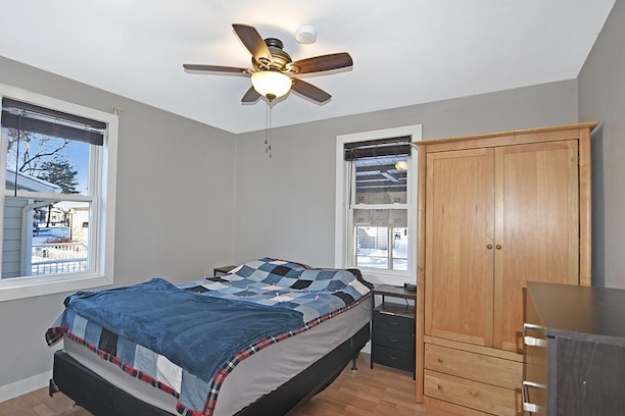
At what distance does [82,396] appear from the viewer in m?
2.19

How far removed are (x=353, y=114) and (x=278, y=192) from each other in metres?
1.34

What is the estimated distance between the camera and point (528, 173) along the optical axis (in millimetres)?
2259

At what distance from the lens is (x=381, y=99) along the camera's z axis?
330 cm

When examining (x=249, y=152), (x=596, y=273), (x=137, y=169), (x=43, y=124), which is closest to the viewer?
(x=596, y=273)

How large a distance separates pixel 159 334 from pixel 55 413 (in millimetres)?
1302

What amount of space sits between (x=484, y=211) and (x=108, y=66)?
312cm

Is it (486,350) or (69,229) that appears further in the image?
(69,229)

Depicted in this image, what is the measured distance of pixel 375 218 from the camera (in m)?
3.71

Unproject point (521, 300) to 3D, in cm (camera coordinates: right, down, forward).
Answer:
(141, 63, 225)

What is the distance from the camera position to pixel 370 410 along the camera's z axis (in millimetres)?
2440

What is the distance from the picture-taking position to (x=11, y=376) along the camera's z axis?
2618 mm

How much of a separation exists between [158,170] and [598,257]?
3.94m

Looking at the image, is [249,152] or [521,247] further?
[249,152]

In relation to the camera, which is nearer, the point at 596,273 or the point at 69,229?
the point at 596,273

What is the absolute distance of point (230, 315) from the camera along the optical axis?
212cm

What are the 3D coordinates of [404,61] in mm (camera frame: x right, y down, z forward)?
(699, -1106, 2530)

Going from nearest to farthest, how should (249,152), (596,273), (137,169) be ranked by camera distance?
(596,273), (137,169), (249,152)

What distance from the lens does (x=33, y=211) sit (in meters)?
2.88

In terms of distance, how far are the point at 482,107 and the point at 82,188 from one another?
149 inches

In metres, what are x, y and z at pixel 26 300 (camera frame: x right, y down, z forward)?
(-2.28, 0.74, 2.71)

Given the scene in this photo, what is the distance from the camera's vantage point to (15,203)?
9.04 ft

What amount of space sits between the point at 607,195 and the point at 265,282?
2.88 meters
